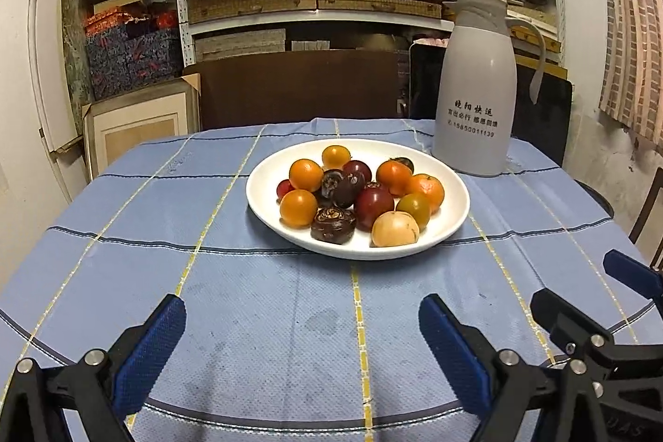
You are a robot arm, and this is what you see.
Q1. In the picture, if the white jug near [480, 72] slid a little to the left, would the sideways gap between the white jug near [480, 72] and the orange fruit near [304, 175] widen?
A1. No

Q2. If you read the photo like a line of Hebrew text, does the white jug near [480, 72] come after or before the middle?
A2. Before

